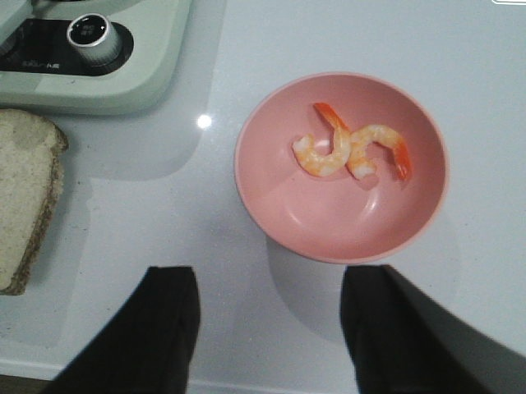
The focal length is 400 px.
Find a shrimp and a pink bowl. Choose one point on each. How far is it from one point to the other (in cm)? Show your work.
Shrimp: at (318, 164), depth ≈ 30.0 cm
Pink bowl: at (340, 219), depth ≈ 29.3 cm
Offset across the image ≈ 4.3 cm
Depth offset = 30.0 - 29.3 = 0.7 cm
Distance = √(offset across the image² + depth offset²) = √(4.3² + 0.7²) = 4.4 cm
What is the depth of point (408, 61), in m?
0.353
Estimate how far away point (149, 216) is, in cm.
31.9
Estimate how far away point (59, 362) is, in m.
0.284
